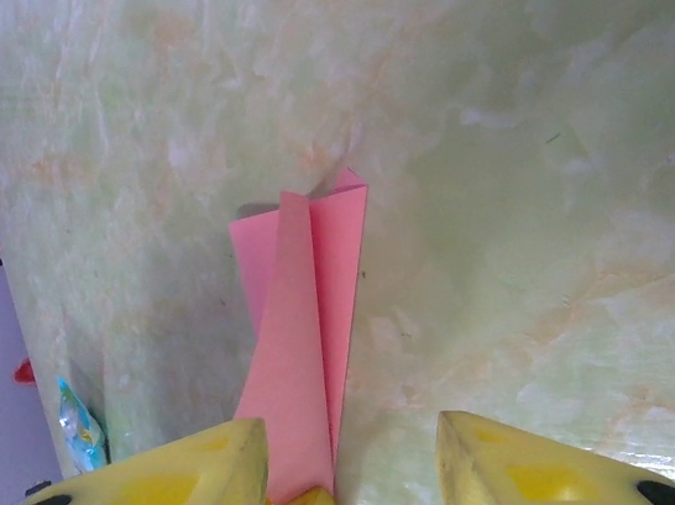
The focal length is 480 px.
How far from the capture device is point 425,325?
17.6 cm

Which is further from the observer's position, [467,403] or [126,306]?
[126,306]

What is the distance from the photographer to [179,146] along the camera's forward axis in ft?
0.885

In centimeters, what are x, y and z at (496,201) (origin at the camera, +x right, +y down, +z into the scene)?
(4.9, -1.6, 14.9)

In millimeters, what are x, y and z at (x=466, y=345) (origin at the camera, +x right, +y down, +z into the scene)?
(45, 32, 166)

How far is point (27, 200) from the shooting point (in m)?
0.489

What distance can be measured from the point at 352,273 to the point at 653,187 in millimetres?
108

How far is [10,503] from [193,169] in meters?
0.620

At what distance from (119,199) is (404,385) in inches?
9.82

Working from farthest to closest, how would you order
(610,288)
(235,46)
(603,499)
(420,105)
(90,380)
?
1. (90,380)
2. (235,46)
3. (420,105)
4. (610,288)
5. (603,499)

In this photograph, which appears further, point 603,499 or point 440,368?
point 440,368

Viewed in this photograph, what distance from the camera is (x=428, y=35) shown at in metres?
0.154

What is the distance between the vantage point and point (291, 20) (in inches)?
7.63

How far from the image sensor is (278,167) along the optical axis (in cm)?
21.5

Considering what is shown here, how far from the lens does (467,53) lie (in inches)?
5.76

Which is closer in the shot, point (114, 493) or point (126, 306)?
point (114, 493)

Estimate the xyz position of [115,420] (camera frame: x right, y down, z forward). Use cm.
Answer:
(-19.7, 14.9, 42.8)

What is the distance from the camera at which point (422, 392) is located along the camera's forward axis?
0.183 m

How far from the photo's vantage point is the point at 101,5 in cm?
30.2

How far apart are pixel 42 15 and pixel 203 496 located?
433mm

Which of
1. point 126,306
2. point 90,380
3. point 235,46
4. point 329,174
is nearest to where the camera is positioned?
point 329,174

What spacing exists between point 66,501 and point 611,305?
0.132 m

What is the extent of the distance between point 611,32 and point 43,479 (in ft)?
2.610
